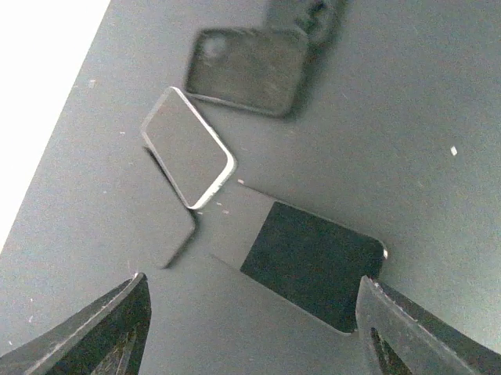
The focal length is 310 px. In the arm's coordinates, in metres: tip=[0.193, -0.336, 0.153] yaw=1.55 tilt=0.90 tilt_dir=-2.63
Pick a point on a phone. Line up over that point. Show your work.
Phone: at (189, 150)
Where the gripper would land: (365, 289)
Error right in the image ~ -0.167 m
Error up in the image ~ 0.139 m
Image right, in the arm's axes = (cos(yaw), sin(yaw)) = (cos(1.55), sin(1.55)) = (0.021, 1.000)
Image up, in the arm's axes = (-sin(yaw), cos(yaw)) = (-1.000, 0.021)
Move = error right * image right + error up * image up = -0.167 * (0.021, 1.000) + 0.139 * (-1.000, 0.021) = (-0.143, -0.164) m
Target = tip + move = (0.193, -0.336) + (-0.143, -0.164) = (0.050, -0.500) m
Length of the move = sqrt((-0.143)**2 + (-0.164)**2) = 0.218 m
Lined up before moving (within 0.02 m)? 0.218 >= 0.02, so no
